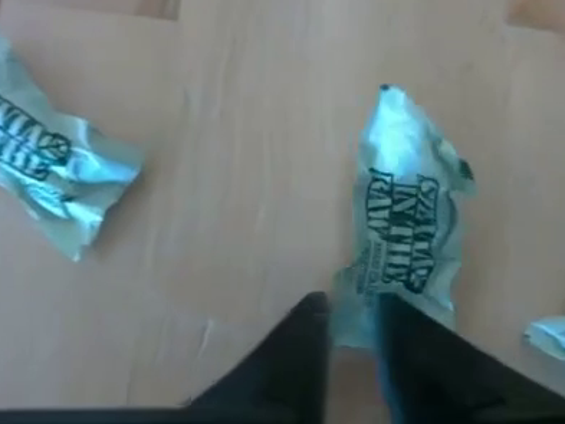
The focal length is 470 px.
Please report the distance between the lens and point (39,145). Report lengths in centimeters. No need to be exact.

10 centimeters or so.

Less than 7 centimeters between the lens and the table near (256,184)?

no

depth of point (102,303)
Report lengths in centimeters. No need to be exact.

The camera is 11 centimeters from point (102,303).

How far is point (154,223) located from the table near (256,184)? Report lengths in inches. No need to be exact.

They're about 1 inch apart.

